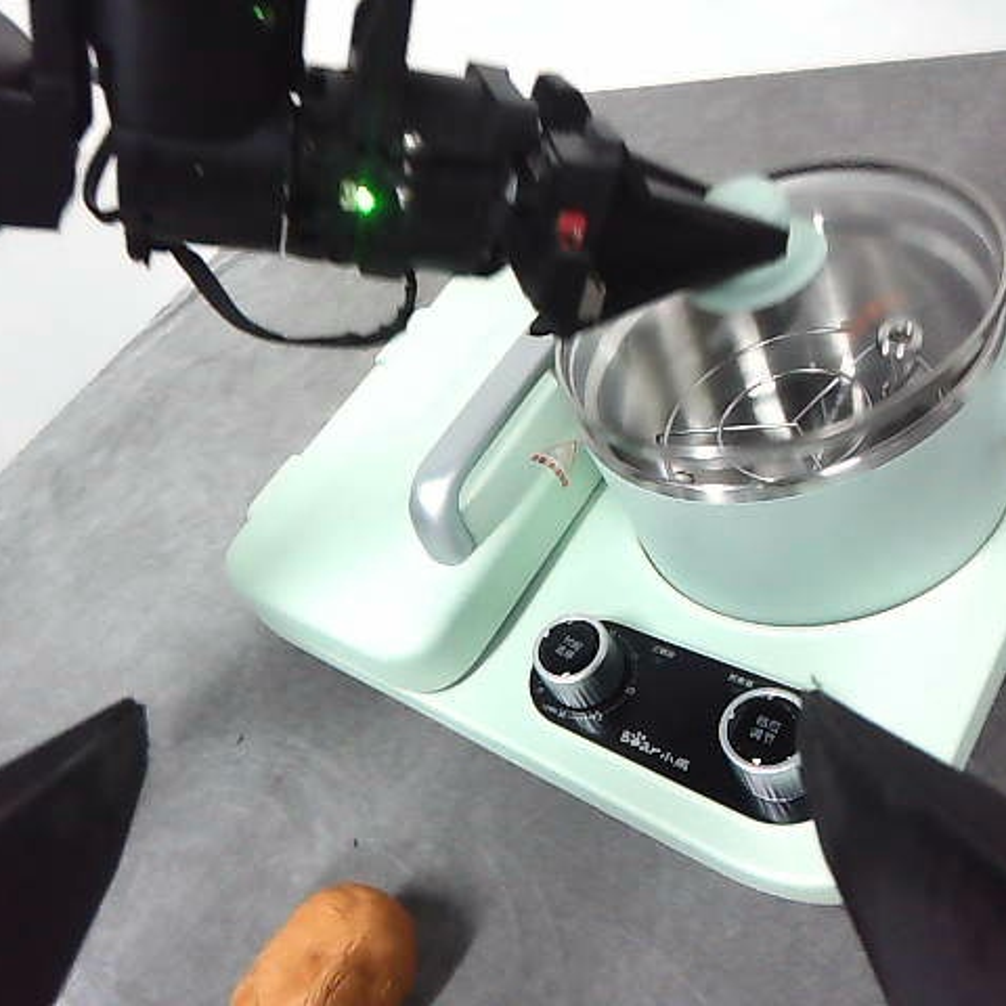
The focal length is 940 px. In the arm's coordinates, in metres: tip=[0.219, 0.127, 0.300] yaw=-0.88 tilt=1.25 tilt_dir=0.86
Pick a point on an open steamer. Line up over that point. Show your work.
Open steamer: pixel (833, 527)
Spot straight below the gripper: below the image
Offset right in the image: about 0.058 m
Offset up in the image: about 0.158 m
Image right, in the arm's axes = (cos(yaw), sin(yaw)) = (cos(-0.88), sin(-0.88)) = (0.637, -0.771)
Image up, in the arm's axes = (-sin(yaw), cos(yaw)) = (0.771, 0.637)
Move = offset right * image right + offset up * image up = 0.058 * (0.637, -0.771) + 0.158 * (0.771, 0.637) = (0.159, 0.056) m
New position = tip + move = (0.219, 0.127) + (0.159, 0.056) = (0.378, 0.183) m
Length of the move = sqrt(0.159^2 + 0.056^2) = 0.169 m
Lined up before the move (within 0.02 m)? 0.169 >= 0.02, so no
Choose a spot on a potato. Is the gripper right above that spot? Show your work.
Potato: pixel (332, 948)
Spot straight below the gripper: below the image
Offset right in the image: about -0.170 m
Offset up in the image: about 0.088 m
Image right, in the arm's axes = (cos(yaw), sin(yaw)) = (cos(-0.88), sin(-0.88)) = (0.637, -0.771)
Image up, in the arm's axes = (-sin(yaw), cos(yaw)) = (0.771, 0.637)
Move = offset right * image right + offset up * image up = -0.170 * (0.637, -0.771) + 0.088 * (0.771, 0.637) = (-0.040, 0.187) m
New position = tip + move = (0.219, 0.127) + (-0.040, 0.187) = (0.179, 0.314) m
Length of the move = sqrt((-0.040)^2 + 0.187^2) = 0.191 m
Lined up (within 0.02 m)? 0.191 >= 0.02, so no
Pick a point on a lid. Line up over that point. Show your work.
Lid: pixel (904, 229)
Spot straight below the gripper: below the image
Offset right in the image: about 0.118 m
Offset up in the image: about 0.254 m
Image right, in the arm's axes = (cos(yaw), sin(yaw)) = (cos(-0.88), sin(-0.88)) = (0.637, -0.771)
Image up, in the arm's axes = (-sin(yaw), cos(yaw)) = (0.771, 0.637)
Move = offset right * image right + offset up * image up = 0.118 * (0.637, -0.771) + 0.254 * (0.771, 0.637) = (0.271, 0.071) m
New position = tip + move = (0.219, 0.127) + (0.271, 0.071) = (0.490, 0.198) m
Length of the move = sqrt(0.271^2 + 0.071^2) = 0.280 m
Lined up before the move (within 0.02 m)? 0.280 >= 0.02, so no
